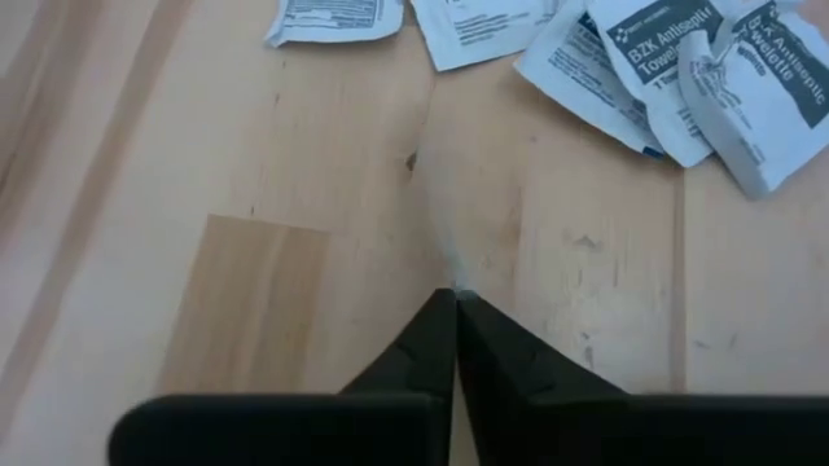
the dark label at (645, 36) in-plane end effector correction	right 0.05m; up 0.07m
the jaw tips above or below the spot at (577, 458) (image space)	above
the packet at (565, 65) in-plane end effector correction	right 0.03m; up 0.06m
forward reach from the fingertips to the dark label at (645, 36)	0.03m
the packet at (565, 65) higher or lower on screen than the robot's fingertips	higher
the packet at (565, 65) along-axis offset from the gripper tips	0.03m
